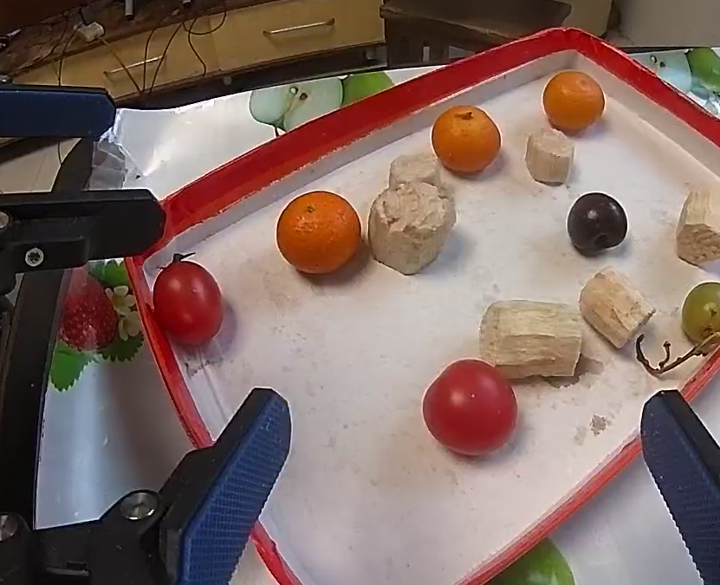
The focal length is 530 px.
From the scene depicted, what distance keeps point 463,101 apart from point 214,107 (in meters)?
0.154

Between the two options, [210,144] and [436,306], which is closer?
[436,306]

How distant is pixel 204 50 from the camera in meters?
1.559

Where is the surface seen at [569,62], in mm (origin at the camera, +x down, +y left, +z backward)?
(-152, -134, -308)

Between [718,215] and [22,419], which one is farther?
[718,215]

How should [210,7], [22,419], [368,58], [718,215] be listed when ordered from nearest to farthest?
[22,419], [718,215], [210,7], [368,58]

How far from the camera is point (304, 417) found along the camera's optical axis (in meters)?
0.201

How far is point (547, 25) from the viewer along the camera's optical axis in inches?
37.75

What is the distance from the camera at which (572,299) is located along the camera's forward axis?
217 millimetres

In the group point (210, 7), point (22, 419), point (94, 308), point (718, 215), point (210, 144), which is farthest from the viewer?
point (210, 7)

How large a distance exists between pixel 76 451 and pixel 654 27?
85.46 inches

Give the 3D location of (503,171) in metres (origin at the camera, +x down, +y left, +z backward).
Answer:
(-0.063, -0.074, -0.265)

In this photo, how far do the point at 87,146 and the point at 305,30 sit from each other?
4.802 feet

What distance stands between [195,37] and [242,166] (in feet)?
5.081

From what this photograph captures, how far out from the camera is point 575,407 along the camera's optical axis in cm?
19.0

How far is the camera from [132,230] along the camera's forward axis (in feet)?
0.428

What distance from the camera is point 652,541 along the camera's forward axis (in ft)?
0.510

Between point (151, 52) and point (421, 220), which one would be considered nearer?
point (421, 220)

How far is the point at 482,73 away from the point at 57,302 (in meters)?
0.256

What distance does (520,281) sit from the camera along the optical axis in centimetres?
22.5

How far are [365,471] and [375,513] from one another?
16mm

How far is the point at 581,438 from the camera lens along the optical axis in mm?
183

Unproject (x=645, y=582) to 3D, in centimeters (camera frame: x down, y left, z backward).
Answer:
(10.5, -9.3, -14.7)
